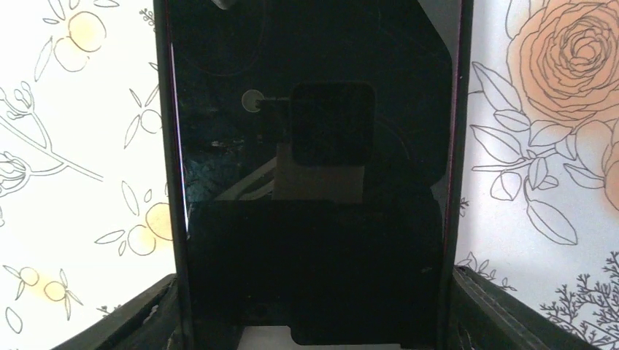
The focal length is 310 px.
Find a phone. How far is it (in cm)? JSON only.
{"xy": [306, 83], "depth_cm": 8.4}
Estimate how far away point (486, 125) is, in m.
0.090
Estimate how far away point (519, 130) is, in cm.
9.0
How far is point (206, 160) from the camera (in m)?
0.087
